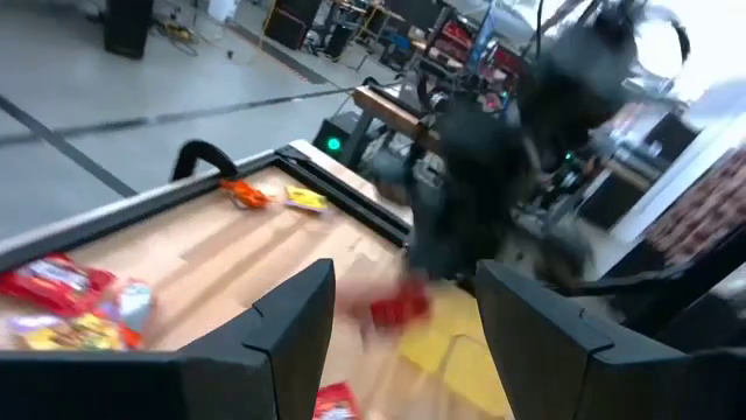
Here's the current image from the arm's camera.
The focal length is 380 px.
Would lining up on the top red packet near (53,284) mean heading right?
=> nope
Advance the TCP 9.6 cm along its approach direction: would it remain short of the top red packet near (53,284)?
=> yep
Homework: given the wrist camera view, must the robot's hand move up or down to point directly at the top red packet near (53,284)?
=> down
